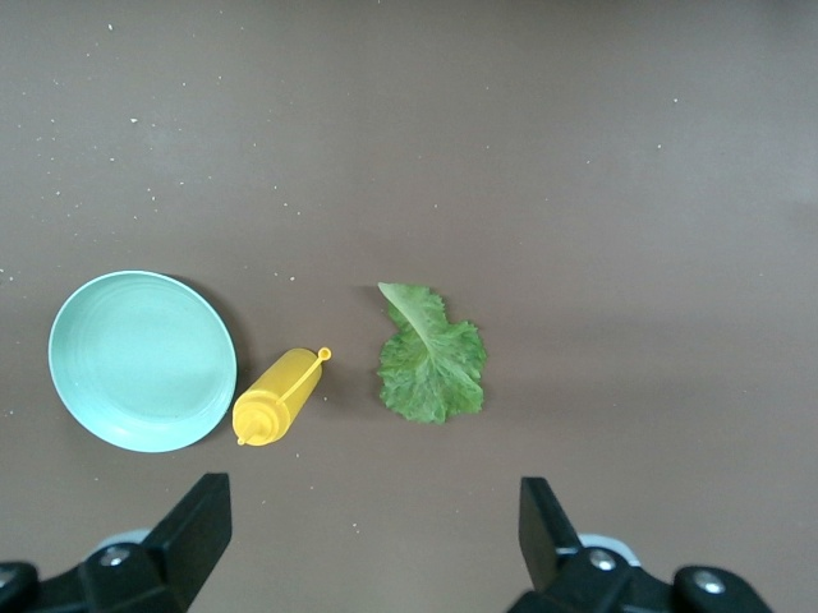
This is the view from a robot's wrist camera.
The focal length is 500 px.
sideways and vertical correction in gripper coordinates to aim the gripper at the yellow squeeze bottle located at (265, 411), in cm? Move 10.3 cm left and 4.8 cm down.
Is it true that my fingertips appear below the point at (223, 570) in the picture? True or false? False.
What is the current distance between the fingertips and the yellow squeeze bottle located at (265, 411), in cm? Distance is 25.1 cm.
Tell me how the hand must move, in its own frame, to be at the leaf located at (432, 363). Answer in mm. The gripper should go 35 mm right, 39 mm down and 356 mm forward.
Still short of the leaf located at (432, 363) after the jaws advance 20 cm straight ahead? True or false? true
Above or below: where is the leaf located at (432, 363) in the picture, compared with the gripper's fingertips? The leaf located at (432, 363) appears above the gripper's fingertips in the picture.
